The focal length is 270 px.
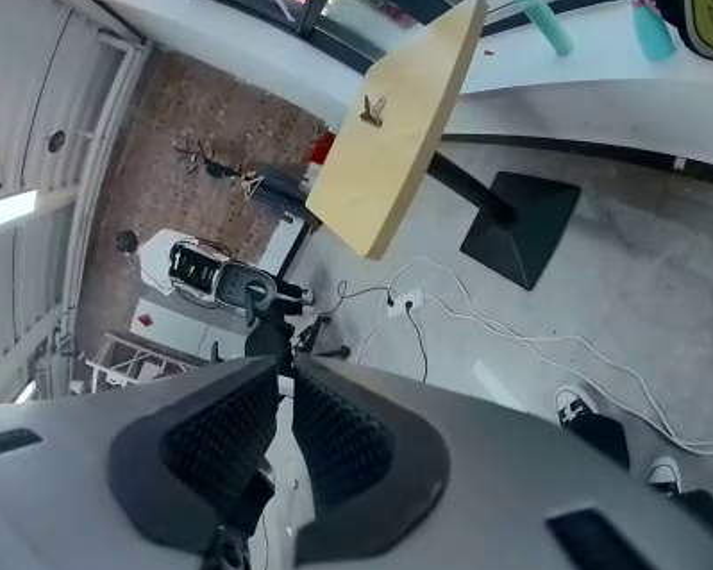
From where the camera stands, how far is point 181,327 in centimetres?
284.2

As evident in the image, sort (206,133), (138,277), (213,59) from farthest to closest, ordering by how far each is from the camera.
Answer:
(138,277), (206,133), (213,59)

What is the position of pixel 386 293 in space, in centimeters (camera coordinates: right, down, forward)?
(18.1, 5.4, 166.9)

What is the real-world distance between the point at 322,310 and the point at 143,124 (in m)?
2.926

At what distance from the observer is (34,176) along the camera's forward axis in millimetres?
1327

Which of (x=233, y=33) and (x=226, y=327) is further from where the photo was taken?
(x=226, y=327)

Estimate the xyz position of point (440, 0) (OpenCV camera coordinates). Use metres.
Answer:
(0.461, -1.176, 0.798)

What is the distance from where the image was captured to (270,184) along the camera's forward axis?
2.722m

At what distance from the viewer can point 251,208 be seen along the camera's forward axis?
303.5cm

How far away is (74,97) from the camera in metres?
1.303

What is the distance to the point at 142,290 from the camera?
305.5 centimetres

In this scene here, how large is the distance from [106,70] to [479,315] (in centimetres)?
399.9

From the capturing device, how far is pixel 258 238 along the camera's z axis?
10.678ft

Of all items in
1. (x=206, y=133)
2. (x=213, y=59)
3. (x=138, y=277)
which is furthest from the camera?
(x=138, y=277)

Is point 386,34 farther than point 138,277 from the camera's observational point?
No

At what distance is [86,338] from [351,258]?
4505mm

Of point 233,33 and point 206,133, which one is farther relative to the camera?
point 206,133

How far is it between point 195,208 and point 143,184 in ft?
2.413

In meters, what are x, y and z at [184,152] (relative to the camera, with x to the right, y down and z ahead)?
(-1.778, -1.361, 2.222)

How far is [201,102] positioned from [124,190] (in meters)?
1.492

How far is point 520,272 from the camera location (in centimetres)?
101.3

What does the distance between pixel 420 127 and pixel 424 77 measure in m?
0.161

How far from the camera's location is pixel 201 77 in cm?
209.2
